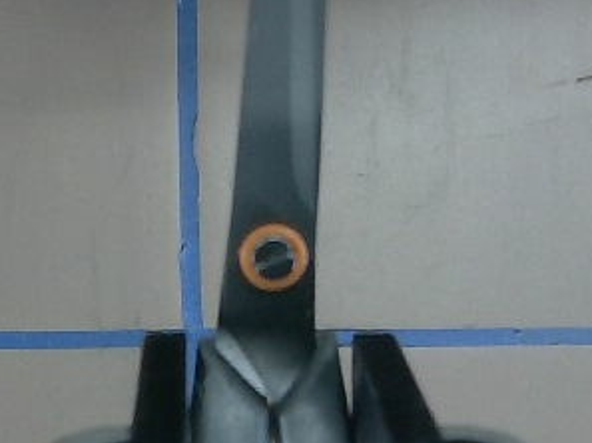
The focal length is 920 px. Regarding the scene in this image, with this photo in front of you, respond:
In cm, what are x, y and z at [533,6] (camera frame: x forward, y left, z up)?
(44.5, -11.3, 10.2)

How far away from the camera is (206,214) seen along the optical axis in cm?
46.4

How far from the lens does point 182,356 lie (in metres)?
0.152

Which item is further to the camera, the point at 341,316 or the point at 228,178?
the point at 341,316

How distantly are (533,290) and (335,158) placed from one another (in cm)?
12.4

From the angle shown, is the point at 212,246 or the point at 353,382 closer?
the point at 353,382

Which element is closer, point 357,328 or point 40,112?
point 40,112

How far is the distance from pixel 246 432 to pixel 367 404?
19 millimetres

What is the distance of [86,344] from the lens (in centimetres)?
48.2

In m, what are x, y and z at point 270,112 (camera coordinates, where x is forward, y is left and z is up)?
(0.144, 0.004, 0.017)

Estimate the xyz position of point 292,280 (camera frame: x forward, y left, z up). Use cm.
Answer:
(14.7, 0.1, -0.9)

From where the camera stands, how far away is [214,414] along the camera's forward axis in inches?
5.58

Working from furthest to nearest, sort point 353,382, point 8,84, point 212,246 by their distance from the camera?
point 212,246 > point 8,84 > point 353,382

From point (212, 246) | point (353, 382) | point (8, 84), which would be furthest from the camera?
point (212, 246)

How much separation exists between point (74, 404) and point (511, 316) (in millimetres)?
232

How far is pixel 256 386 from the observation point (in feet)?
0.476

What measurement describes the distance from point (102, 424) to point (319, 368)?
37.5 cm

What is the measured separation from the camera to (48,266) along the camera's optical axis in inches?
18.32

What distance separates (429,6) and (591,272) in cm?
16.1

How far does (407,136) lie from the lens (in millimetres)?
460

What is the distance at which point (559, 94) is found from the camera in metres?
0.460

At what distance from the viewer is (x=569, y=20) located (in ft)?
1.472

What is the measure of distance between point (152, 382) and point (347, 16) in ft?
1.062
